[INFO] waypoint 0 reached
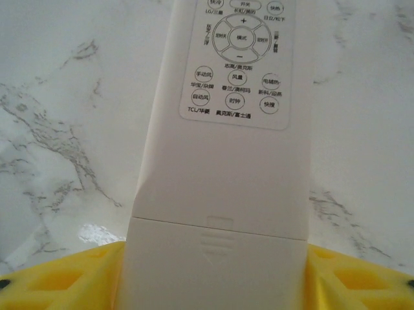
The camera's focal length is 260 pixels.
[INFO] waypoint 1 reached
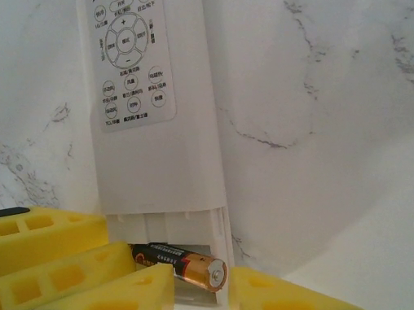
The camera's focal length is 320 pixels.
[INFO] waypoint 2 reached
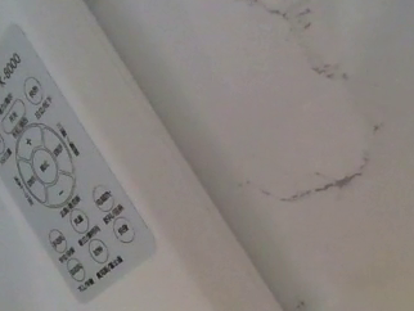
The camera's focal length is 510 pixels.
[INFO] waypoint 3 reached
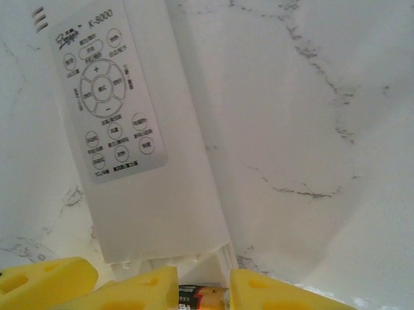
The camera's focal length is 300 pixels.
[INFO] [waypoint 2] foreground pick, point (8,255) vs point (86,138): Point (86,138)
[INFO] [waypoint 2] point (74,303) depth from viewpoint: 131 mm
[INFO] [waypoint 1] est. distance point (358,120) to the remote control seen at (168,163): 64 mm
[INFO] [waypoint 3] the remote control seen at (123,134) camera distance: 106 mm
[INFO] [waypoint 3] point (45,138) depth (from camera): 144 mm
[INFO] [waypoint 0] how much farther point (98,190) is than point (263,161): 49 mm
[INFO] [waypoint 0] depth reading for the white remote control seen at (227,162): 78 mm
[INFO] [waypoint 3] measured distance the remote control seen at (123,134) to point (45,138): 62 mm
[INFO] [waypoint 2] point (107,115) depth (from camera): 115 mm
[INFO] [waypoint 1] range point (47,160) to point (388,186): 155 mm
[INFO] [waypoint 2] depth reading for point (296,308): 114 mm
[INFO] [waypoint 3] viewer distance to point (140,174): 105 mm
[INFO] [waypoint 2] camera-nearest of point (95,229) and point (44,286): Point (95,229)
